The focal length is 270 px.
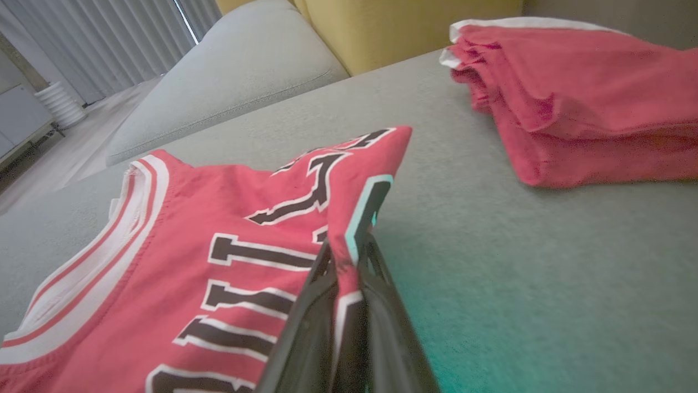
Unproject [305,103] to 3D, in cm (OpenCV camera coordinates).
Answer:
(-5.2, -11.0, 33.4)

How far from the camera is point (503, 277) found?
0.415 feet

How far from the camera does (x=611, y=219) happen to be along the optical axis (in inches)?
5.28

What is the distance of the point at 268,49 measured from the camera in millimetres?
699

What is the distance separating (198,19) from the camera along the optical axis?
9.960ft

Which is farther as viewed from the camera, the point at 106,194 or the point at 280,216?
the point at 106,194

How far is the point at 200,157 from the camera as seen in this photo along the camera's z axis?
0.930 ft

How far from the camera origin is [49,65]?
9.132ft

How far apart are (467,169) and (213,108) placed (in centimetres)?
53.2

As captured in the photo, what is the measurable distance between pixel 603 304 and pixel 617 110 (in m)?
0.103

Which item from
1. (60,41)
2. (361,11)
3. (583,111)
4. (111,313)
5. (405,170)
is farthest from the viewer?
(60,41)

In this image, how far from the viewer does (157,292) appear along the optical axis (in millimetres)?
118

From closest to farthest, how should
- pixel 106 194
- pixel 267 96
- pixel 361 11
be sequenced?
1. pixel 106 194
2. pixel 361 11
3. pixel 267 96

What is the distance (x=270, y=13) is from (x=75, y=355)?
59.90 inches

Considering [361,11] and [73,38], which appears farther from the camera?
[73,38]

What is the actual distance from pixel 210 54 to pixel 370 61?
1.995 feet

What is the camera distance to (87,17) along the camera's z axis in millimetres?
2754

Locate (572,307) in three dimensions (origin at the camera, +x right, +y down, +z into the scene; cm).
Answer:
(9.5, 4.7, 11.1)

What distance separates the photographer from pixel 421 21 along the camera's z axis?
467 millimetres

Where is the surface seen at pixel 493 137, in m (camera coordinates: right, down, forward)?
(0.103, -0.042, 0.199)

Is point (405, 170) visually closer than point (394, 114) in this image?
Yes

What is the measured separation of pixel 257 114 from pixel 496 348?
33.9 centimetres

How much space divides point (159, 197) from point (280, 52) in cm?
60.2
